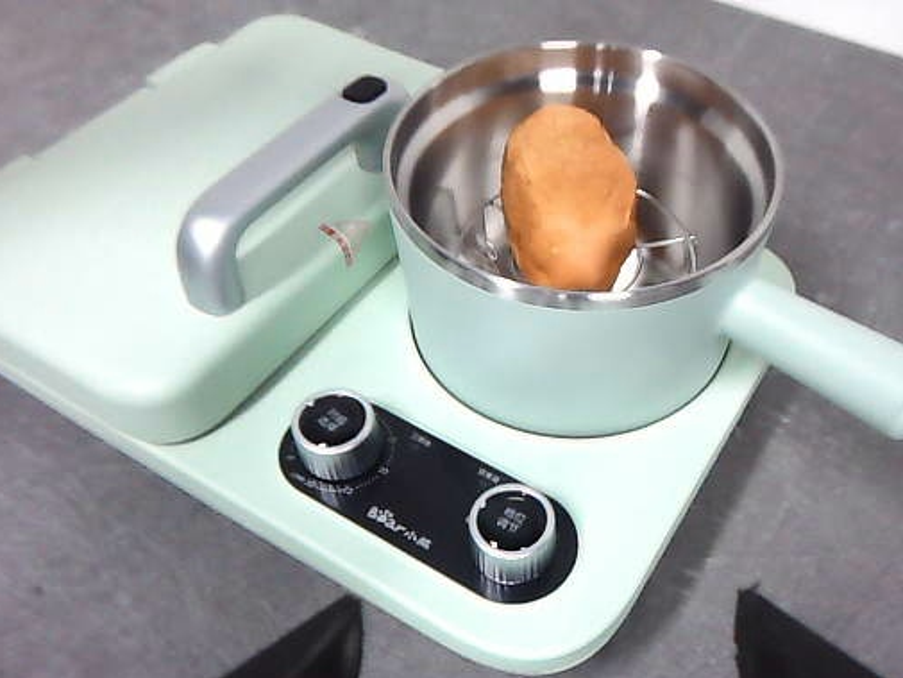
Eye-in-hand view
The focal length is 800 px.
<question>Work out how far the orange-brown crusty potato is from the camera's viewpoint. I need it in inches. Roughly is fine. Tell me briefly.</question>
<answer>Its depth is about 12 inches.</answer>
